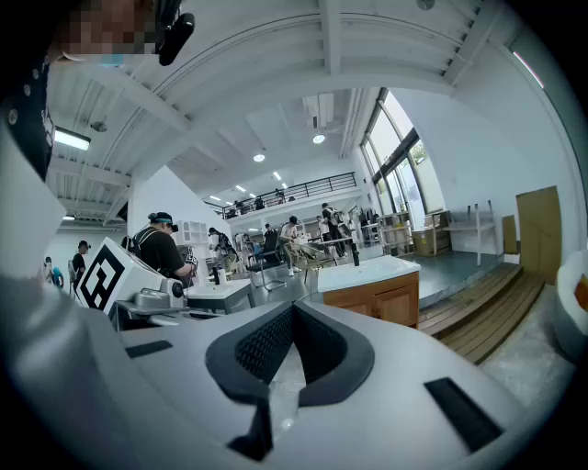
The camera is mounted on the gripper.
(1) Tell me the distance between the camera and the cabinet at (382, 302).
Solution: approx. 651 mm
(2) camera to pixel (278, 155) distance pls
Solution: approx. 5843 mm
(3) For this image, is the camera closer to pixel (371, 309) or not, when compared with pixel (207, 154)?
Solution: yes
